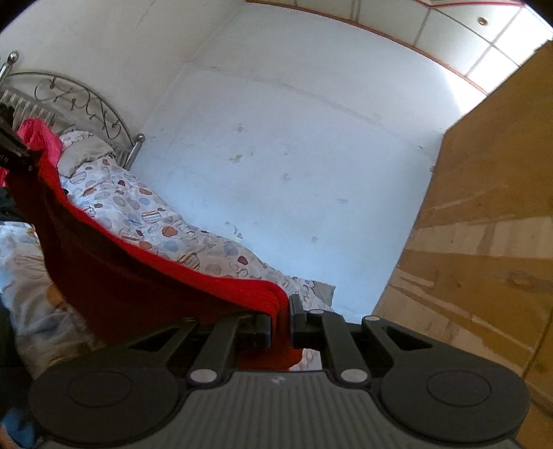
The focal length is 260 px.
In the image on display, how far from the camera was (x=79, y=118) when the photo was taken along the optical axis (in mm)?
1168

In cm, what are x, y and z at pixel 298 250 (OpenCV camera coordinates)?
(13.0, 7.1, 174.0)

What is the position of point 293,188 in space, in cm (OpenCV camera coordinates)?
(9.5, -36.5, 176.1)

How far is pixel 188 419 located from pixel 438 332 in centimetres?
105.9

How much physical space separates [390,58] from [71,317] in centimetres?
262.8

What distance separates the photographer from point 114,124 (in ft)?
4.97

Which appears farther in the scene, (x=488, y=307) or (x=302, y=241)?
(x=302, y=241)

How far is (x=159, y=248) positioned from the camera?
2.675 feet

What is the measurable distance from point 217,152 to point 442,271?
1685 mm

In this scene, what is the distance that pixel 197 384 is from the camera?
0.173 ft

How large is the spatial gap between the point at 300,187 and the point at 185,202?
2.867 feet

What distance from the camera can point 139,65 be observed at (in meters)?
1.41

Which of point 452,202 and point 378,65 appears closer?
point 452,202

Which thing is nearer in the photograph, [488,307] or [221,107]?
[488,307]

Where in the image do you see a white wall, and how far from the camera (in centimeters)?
[293,137], 177.2 centimeters

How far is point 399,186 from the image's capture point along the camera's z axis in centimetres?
167.9

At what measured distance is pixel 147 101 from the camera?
1.74 m

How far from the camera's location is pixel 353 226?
5.601ft

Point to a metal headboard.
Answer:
(79, 99)
